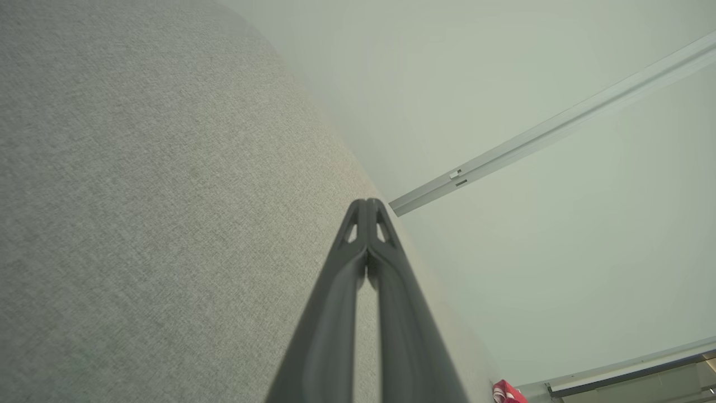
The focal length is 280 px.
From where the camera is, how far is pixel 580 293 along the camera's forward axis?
90.7 cm

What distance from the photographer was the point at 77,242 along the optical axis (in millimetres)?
140

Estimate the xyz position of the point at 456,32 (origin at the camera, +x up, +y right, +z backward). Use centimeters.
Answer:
(39.7, 24.3, -66.6)

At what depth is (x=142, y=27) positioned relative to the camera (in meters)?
0.237

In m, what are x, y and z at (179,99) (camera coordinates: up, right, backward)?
(0.080, -0.152, -0.230)

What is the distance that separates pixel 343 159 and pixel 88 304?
358 millimetres

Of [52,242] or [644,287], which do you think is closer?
[52,242]

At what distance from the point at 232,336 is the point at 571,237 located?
0.997 meters

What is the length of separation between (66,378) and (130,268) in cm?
5.7

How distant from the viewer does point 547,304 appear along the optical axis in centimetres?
95.0

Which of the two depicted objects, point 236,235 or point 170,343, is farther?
point 236,235

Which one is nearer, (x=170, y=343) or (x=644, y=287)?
(x=170, y=343)

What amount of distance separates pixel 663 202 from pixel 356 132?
90.7 cm

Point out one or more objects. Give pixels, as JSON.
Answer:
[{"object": "garment", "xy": [508, 393]}]

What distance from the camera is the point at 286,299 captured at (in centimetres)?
22.6

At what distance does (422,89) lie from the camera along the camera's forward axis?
2.405 ft

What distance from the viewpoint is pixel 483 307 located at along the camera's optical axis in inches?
39.89

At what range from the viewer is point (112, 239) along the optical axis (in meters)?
0.152
